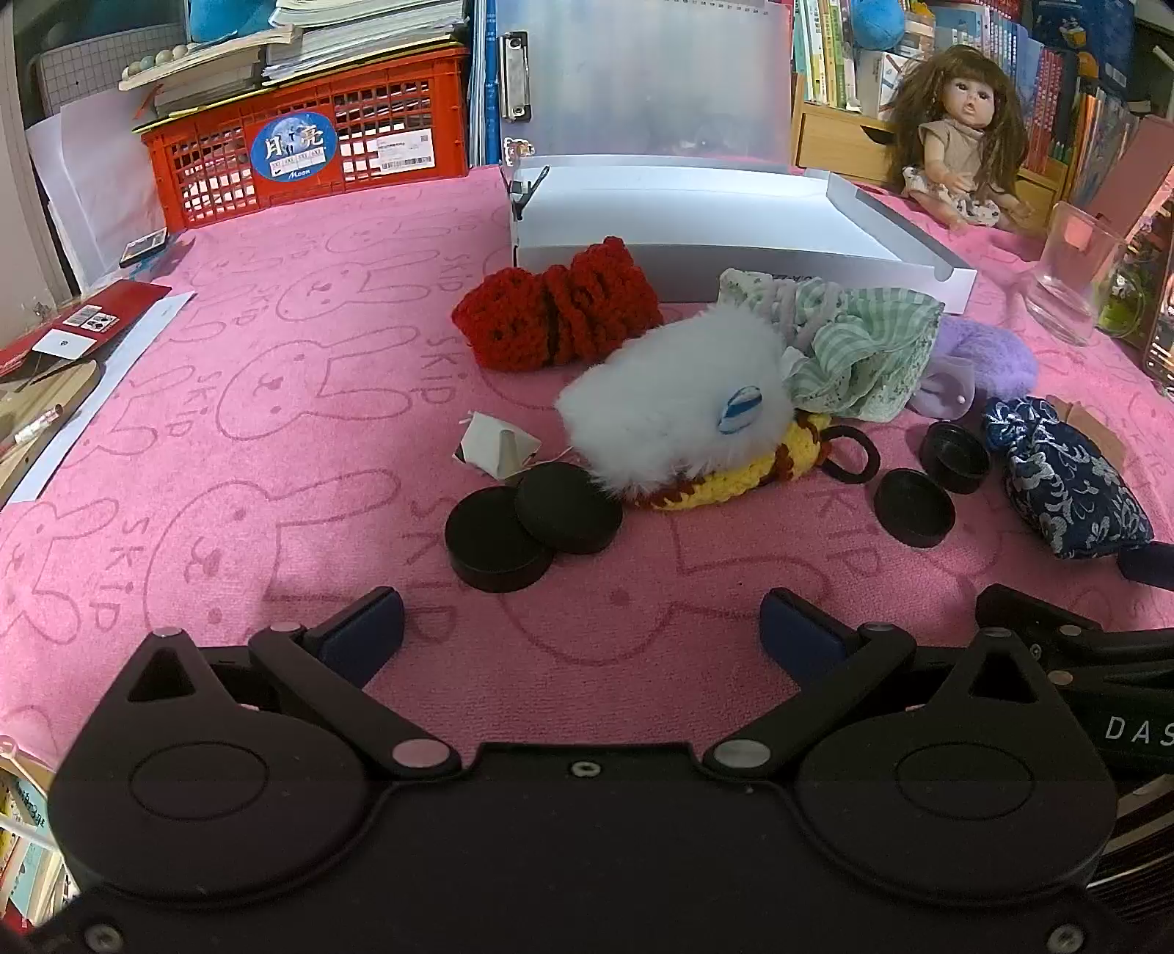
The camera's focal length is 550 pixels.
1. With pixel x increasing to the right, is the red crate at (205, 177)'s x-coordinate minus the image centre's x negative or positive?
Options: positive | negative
negative
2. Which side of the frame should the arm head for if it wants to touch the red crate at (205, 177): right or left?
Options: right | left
left
